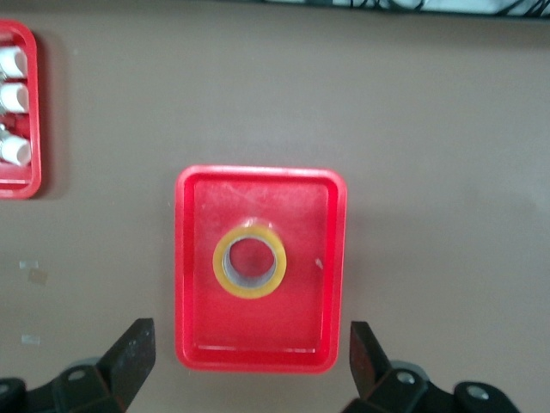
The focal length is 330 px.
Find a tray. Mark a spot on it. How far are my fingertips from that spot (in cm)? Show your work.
Where the fingertips would meet: pixel (255, 329), depth ≈ 16.4 cm
Tray: pixel (199, 336), depth ≈ 56.6 cm
Ahead = object depth - fingertip depth = 56.6 - 16.4 = 40.2 cm
Right of the fingertips ≈ -12.1 cm
Down from the fingertips ≈ 16.0 cm
Distance = √(ahead² + right² + down²) = √(40.2² + (-12.1)² + 16.0²) = 44.9 cm
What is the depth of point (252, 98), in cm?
52.9
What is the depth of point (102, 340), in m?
0.57
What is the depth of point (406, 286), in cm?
55.6
